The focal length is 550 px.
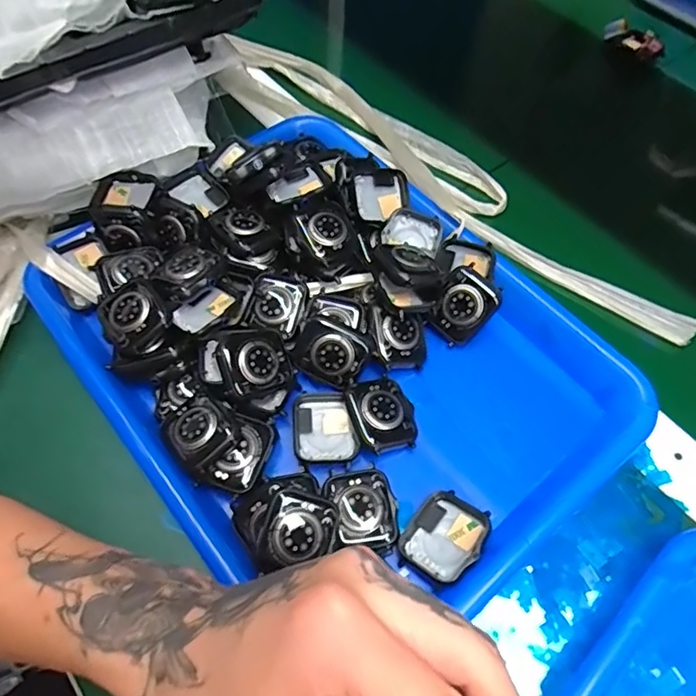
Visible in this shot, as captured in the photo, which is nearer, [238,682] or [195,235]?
[238,682]

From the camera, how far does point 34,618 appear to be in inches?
8.20

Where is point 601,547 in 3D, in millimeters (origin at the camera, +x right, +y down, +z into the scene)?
(136, 107, 294)

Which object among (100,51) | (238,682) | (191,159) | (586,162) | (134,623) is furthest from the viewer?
(586,162)

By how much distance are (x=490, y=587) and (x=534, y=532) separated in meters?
0.035

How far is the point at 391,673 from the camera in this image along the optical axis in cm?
15.0

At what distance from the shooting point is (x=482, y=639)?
0.567 ft

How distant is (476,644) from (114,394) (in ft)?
0.787

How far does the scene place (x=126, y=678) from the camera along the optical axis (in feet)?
0.619

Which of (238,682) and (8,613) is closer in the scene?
(238,682)

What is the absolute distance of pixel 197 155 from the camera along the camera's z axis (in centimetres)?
39.4

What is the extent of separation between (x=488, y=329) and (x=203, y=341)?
0.176 meters

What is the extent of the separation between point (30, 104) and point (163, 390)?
0.587ft

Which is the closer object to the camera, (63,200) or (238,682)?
(238,682)

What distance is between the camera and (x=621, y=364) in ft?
1.054

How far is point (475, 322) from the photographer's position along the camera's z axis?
0.341 metres

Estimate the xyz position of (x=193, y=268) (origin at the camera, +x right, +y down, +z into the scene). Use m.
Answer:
(-0.095, -0.049, 0.335)

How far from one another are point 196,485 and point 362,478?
0.091 m

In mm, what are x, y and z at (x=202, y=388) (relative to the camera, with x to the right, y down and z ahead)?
(-83, 23, 313)

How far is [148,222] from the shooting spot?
0.358 meters

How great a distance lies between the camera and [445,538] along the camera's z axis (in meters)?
0.291

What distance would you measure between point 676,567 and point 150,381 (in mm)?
297

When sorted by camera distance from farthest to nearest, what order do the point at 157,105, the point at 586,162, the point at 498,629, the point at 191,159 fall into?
the point at 586,162, the point at 191,159, the point at 157,105, the point at 498,629
